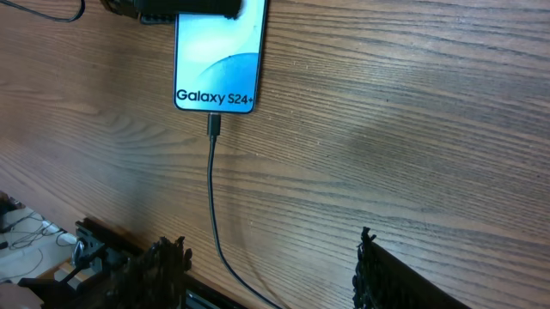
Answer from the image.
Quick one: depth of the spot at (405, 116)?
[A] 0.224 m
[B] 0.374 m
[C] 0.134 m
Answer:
[A] 0.224 m
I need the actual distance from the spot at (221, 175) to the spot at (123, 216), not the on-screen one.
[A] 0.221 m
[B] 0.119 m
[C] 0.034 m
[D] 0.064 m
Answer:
[A] 0.221 m
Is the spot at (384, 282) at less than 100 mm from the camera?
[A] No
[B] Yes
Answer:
[B] Yes
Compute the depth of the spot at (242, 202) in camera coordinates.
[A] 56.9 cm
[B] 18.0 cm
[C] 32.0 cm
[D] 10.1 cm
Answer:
[C] 32.0 cm
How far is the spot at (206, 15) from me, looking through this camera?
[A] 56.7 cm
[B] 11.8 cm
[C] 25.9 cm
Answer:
[C] 25.9 cm
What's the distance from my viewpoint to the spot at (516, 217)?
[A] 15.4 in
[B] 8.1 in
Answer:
[B] 8.1 in
